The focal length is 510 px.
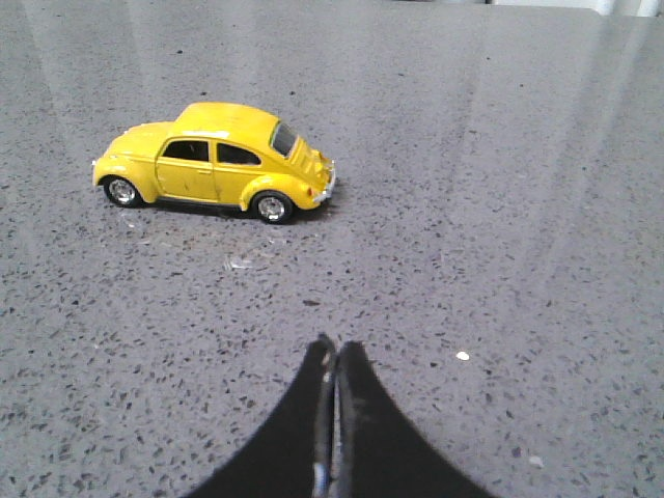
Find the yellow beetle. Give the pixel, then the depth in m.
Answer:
(216, 160), 0.221 m

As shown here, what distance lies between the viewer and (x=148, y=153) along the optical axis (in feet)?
0.739

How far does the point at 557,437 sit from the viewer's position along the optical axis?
0.151 meters

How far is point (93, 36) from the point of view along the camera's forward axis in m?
0.439

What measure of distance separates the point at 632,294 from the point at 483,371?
0.079 metres

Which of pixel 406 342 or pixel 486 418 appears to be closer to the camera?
pixel 486 418

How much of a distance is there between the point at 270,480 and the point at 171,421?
0.098 m

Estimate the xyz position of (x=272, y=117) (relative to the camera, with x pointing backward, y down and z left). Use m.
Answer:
(-0.237, -0.056, 0.030)

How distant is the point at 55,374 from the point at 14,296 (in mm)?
46

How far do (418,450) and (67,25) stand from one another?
51.8cm

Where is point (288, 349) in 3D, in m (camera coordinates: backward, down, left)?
(-0.174, 0.038, 0.016)

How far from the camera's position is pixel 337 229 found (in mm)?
230

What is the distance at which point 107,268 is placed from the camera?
0.204 m

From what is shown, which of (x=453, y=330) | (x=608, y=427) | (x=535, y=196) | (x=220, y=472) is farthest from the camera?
(x=535, y=196)

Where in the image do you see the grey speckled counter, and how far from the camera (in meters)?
(498, 208), 0.248 meters

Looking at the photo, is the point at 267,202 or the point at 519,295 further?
the point at 267,202

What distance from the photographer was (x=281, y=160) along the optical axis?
221mm

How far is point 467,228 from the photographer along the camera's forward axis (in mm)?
233

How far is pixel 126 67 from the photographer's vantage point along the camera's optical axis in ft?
1.261
